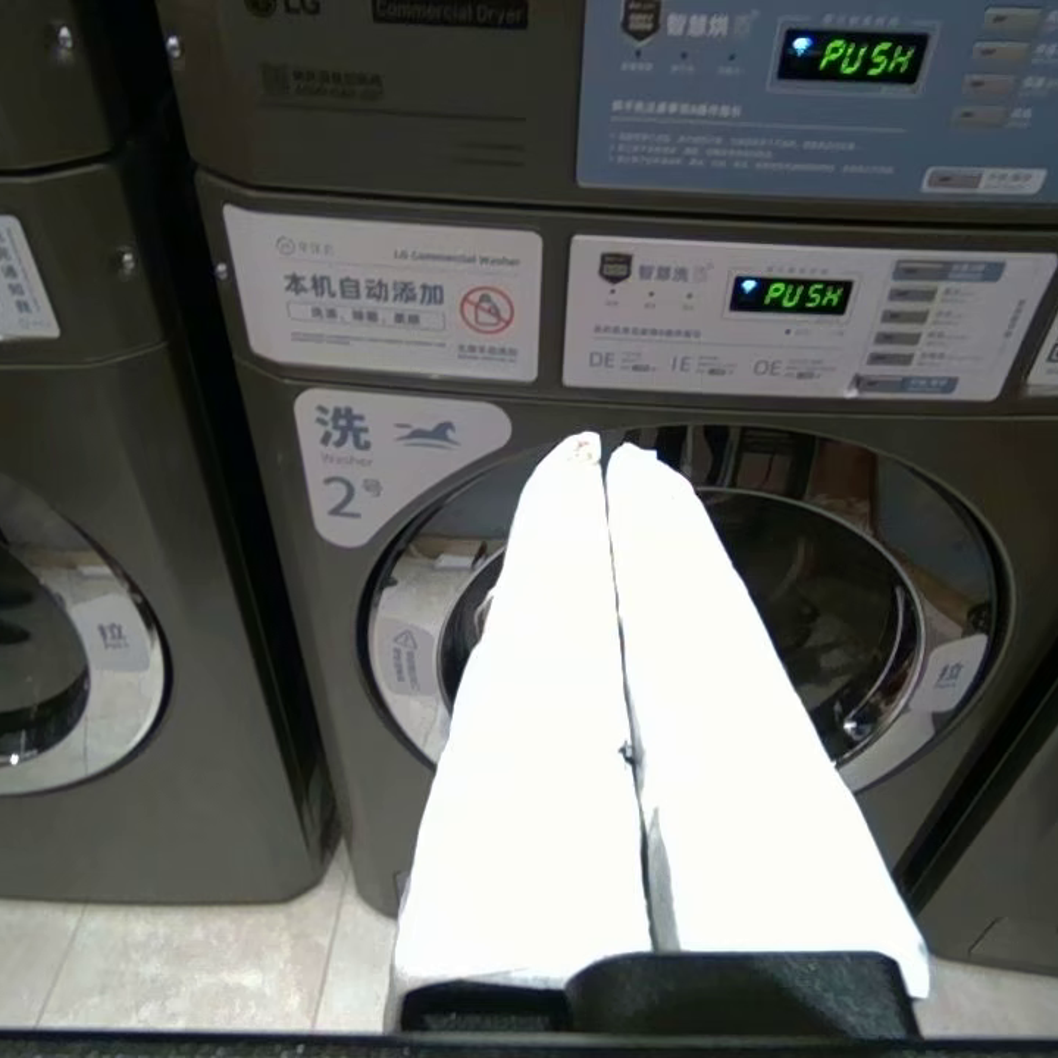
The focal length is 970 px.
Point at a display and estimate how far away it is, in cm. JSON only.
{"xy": [825, 53], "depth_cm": 47.2}
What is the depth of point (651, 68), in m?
0.480
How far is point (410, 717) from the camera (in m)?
0.902
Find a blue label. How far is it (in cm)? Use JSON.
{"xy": [935, 100], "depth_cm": 48.6}
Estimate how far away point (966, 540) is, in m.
0.724
